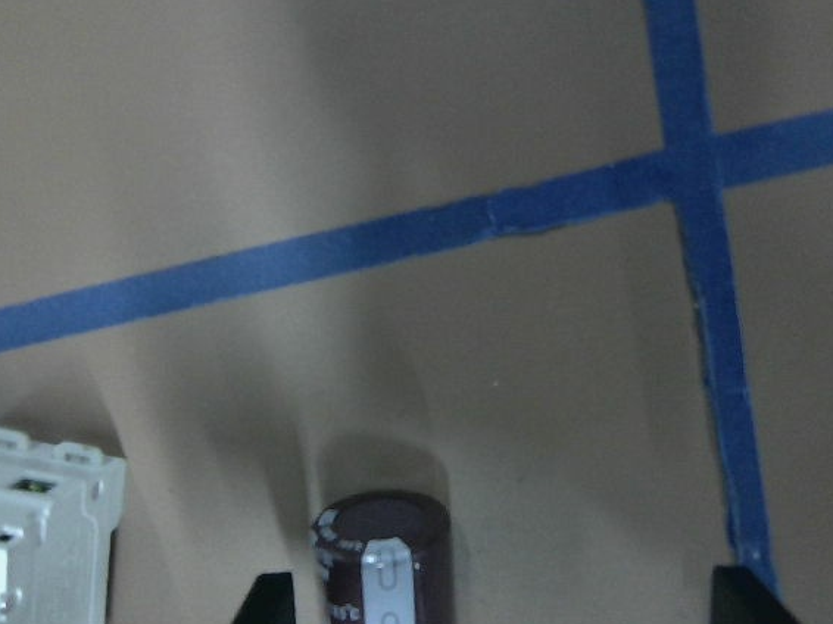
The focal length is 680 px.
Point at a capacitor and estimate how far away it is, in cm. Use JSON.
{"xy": [383, 540], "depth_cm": 14.3}
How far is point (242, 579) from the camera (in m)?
0.169
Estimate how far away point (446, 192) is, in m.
0.146
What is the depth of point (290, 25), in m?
0.140
